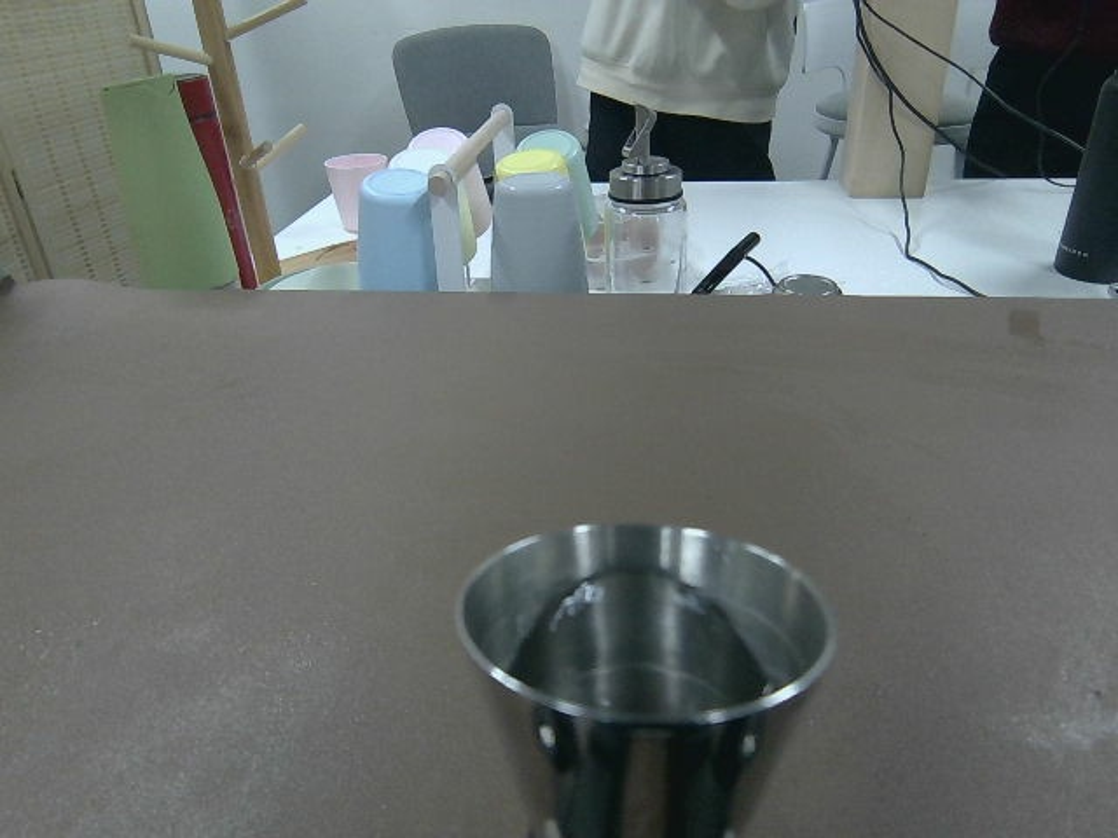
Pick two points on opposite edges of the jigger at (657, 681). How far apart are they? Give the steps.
Actual size ≈ 7.3 cm
Edges: (486, 681), (814, 681)
Size in the image = 814 - 486 = 328 px
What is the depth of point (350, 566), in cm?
30.9
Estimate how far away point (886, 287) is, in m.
0.797
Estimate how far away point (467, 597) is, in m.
0.208
